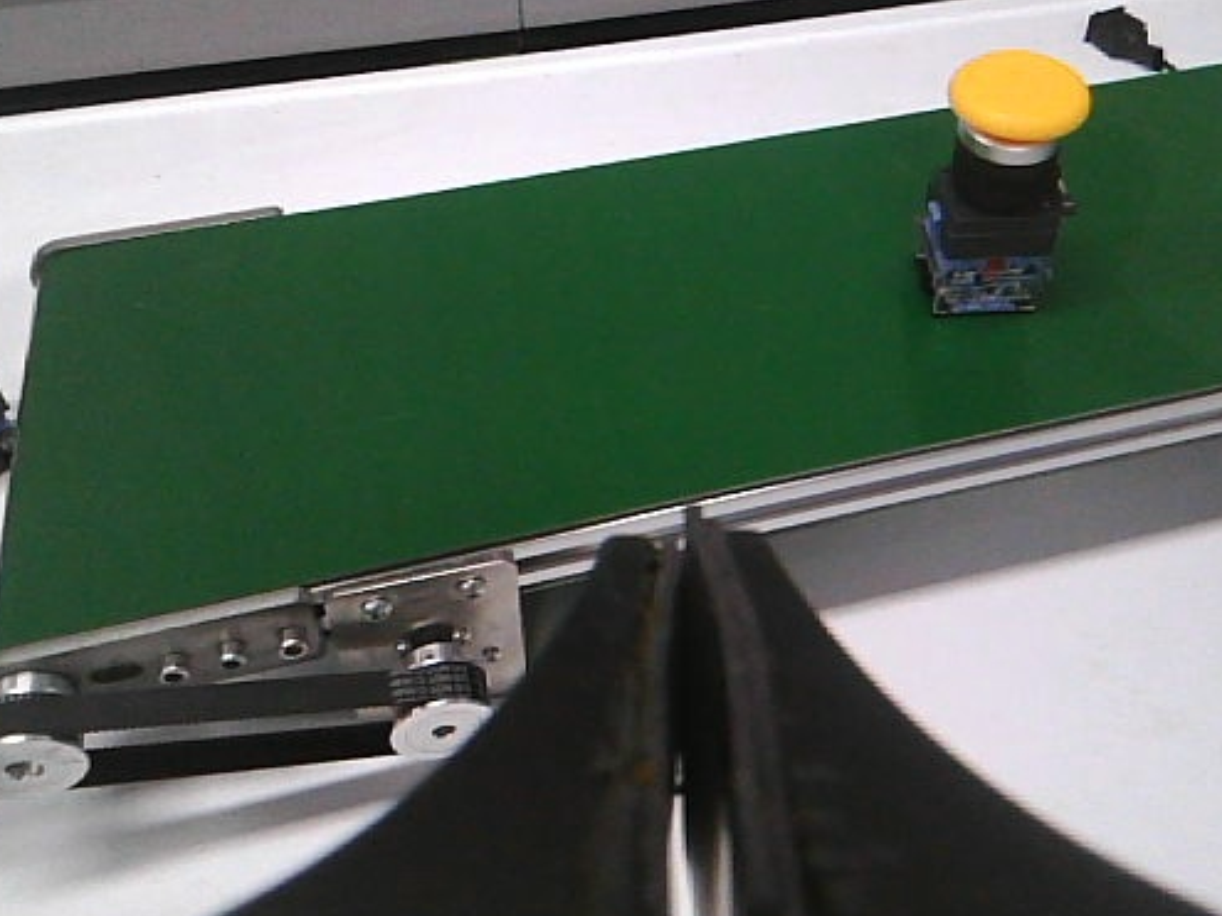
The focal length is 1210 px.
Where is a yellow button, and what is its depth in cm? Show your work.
Position in the image: (1015, 95)
Opposite edges: (951, 96), (1089, 96)
Size in the image = 1089 − 951 = 138 px
True size ≈ 3.6 cm
Distance = focal length × true size ÷ size in the image = 1210 × 3.6 ÷ 138 = 31.6 cm
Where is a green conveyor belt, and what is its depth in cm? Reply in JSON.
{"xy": [314, 396], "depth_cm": 35.1}
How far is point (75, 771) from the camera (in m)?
0.287
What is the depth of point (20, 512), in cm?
32.2
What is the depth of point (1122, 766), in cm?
34.6
